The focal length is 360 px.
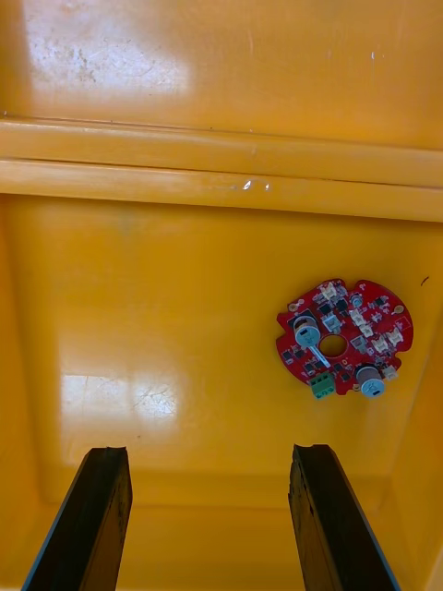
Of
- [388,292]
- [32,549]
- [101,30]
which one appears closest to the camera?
[101,30]

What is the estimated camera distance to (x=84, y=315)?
0.824 ft

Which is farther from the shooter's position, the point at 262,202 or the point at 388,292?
the point at 388,292

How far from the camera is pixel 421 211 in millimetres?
166

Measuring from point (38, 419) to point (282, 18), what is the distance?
0.317 m

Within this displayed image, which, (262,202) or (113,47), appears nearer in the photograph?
(262,202)

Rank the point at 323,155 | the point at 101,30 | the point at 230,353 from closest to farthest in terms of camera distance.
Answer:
the point at 323,155 → the point at 101,30 → the point at 230,353

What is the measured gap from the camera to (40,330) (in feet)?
0.835

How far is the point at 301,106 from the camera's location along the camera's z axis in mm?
209

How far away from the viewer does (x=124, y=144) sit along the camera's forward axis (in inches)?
6.12

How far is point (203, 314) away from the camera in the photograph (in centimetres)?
25.3

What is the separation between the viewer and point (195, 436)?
0.290m

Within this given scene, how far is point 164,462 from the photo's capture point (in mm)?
298

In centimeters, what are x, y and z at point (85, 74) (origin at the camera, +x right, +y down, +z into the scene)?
(-7.1, -11.9, 20.1)

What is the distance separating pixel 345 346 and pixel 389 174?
136 millimetres

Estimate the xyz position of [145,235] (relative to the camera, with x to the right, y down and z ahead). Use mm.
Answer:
(-43, -33, 232)

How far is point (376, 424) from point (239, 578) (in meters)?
0.161

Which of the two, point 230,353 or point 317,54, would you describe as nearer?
point 317,54

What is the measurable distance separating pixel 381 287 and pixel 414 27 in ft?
0.491

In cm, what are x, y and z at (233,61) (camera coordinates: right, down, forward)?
(1.2, -12.5, 20.0)

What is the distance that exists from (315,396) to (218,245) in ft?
0.426

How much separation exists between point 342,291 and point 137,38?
193 millimetres

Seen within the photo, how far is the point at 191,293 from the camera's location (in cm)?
24.7
